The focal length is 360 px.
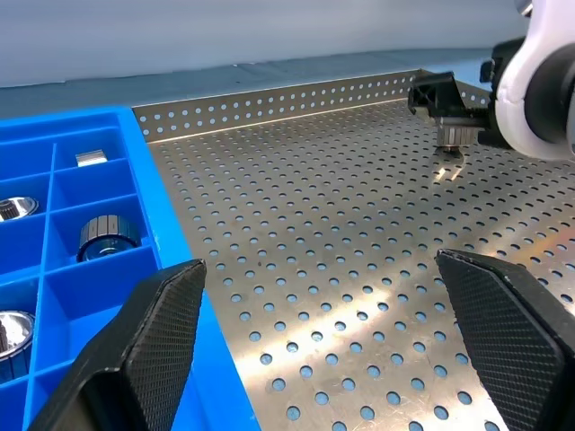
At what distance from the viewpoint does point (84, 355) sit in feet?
0.201

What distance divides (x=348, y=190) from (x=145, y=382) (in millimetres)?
284

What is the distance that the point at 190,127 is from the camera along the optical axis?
418 mm

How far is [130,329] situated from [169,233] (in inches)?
4.02

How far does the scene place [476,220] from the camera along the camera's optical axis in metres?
0.300

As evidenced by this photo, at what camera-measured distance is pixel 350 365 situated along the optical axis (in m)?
0.194

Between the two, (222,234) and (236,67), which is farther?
(236,67)

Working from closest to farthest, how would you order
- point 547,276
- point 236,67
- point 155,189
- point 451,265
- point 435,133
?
point 451,265
point 155,189
point 547,276
point 435,133
point 236,67

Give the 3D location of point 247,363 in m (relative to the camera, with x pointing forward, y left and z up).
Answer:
(0.192, 0.023, -0.077)

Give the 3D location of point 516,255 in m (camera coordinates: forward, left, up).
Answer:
(0.267, -0.170, -0.027)

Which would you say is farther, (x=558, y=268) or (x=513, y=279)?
(x=558, y=268)

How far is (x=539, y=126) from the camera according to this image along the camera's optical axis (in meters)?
0.189

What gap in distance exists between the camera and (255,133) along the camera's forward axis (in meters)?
0.431

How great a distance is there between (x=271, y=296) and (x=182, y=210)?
0.119 meters

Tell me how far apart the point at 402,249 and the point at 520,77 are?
134 millimetres

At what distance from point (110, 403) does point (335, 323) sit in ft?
0.555

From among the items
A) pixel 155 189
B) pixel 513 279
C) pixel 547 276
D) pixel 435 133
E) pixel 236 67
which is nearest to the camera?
pixel 513 279

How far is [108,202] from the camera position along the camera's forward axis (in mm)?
215

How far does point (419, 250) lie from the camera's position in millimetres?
269

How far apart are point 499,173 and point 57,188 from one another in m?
0.390

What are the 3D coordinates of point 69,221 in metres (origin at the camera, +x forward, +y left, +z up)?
(0.205, 0.128, -0.001)

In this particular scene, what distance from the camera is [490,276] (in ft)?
0.258

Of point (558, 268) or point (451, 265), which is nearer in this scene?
point (451, 265)
